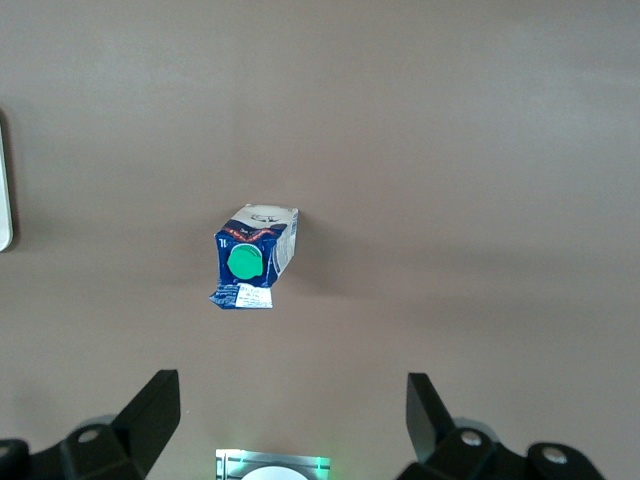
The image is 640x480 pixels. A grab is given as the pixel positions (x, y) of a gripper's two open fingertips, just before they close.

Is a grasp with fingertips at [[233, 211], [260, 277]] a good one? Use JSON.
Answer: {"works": false, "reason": "finger_hits_object"}

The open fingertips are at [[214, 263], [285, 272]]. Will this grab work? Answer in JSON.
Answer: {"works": true}

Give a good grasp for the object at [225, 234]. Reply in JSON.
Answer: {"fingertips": [[213, 264], [284, 266]]}

